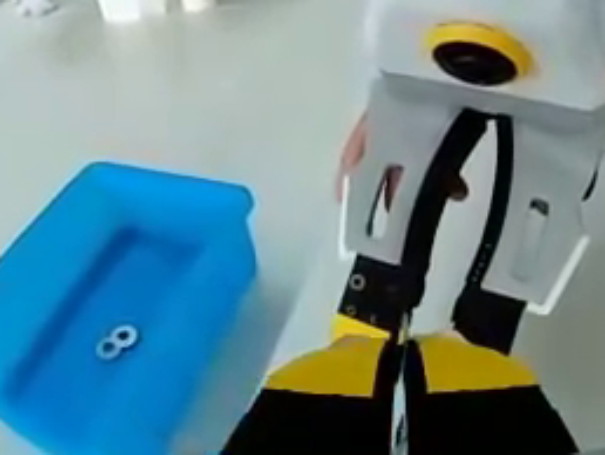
(1) Measure how much further back point 198,313 is relative to point 528,76. Roughly is fine.
Solution: 12 cm
(2) Measure the straight-line distance from point 521,45 to point 287,153. Roughly is fine.
Solution: 28 cm
(3) How far from the camera would you say point 172,130 is? Roughly is fine.
Solution: 42 cm
(4) What depth would a depth sensor at the camera report for point 104,102? Roughly is fine.
Solution: 48 cm
(5) Work out how far point 198,313 is from point 528,76. Roughly is fine.
Solution: 18 cm
(6) distance camera point 521,45
Roughly is fine.
Solution: 10 cm
(7) Compare point 287,153 with point 402,181: which one is closer to the camera?
Solution: Point 402,181
